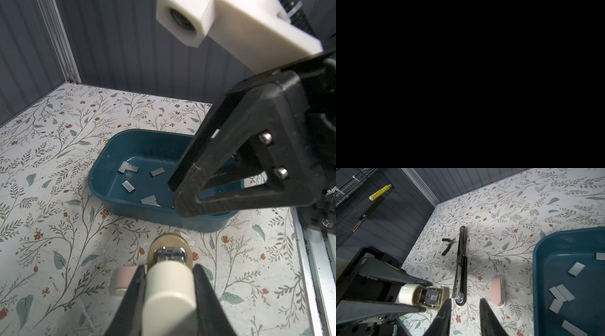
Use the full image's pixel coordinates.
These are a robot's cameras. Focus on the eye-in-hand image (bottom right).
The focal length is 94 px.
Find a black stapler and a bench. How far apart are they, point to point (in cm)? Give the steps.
Black stapler: at (461, 269), depth ≈ 31.5 cm
Bench: at (517, 216), depth ≈ 32.5 cm
Offset across the image ≈ 26.0 cm
Depth offset = 32.5 - 31.5 = 1.0 cm
Straight-line distance = sqrt(offset across the image^2 + depth offset^2) = sqrt(26.0^2 + 1.0^2) = 26.0 cm
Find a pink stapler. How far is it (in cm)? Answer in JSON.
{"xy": [496, 290], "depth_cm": 21.7}
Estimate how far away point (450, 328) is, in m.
0.266
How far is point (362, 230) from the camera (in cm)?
49.9
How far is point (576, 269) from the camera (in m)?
0.184
